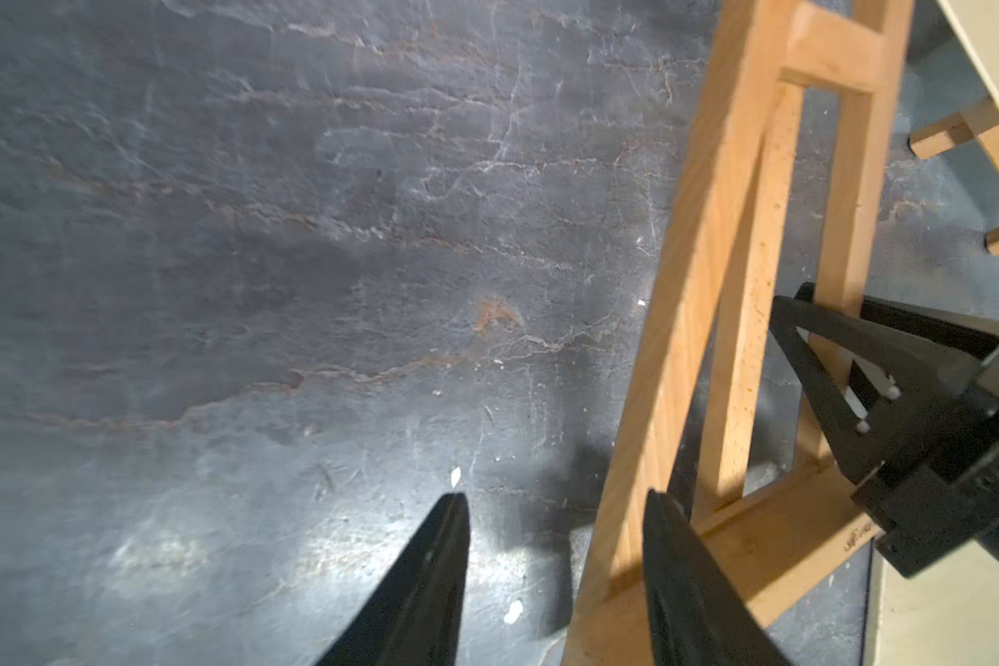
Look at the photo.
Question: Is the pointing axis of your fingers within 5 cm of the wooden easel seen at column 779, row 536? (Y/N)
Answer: N

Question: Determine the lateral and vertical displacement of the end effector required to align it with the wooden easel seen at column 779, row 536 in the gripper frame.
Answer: 3.6 in to the right and 2.9 in down

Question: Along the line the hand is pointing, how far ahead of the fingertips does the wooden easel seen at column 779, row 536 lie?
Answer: 1.8 in

